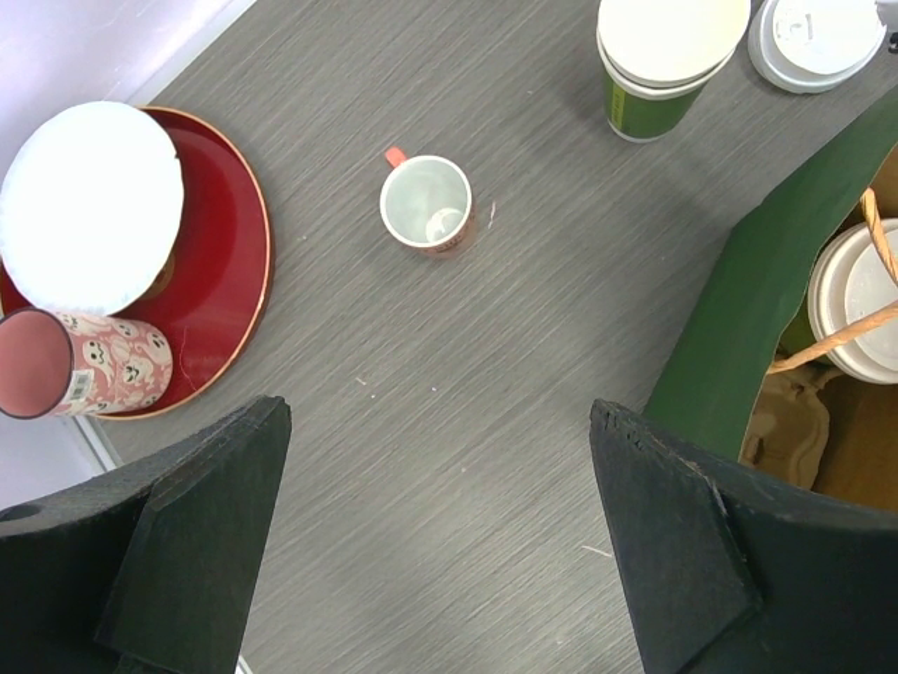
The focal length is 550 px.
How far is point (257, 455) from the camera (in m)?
0.12
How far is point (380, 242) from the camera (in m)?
0.50
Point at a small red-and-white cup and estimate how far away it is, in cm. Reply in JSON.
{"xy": [427, 205], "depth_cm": 46.3}
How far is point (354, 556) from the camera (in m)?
0.48
